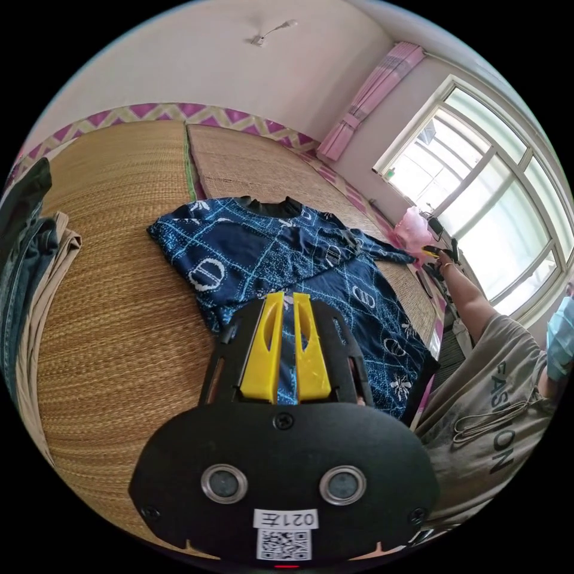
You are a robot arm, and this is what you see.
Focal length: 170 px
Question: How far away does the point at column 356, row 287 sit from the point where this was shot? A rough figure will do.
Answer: ~41 cm.

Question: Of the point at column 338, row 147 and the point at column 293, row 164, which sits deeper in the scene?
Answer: The point at column 338, row 147.

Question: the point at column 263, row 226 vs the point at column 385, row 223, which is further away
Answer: The point at column 385, row 223.

